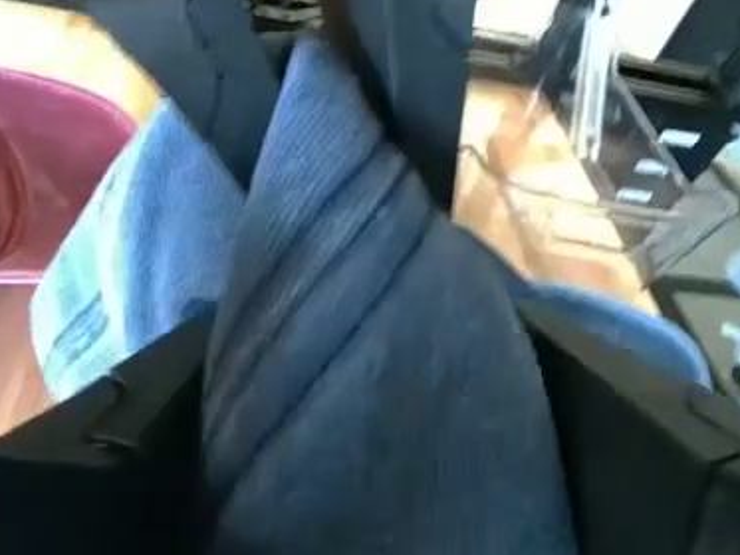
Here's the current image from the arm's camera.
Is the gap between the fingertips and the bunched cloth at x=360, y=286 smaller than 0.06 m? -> Yes.
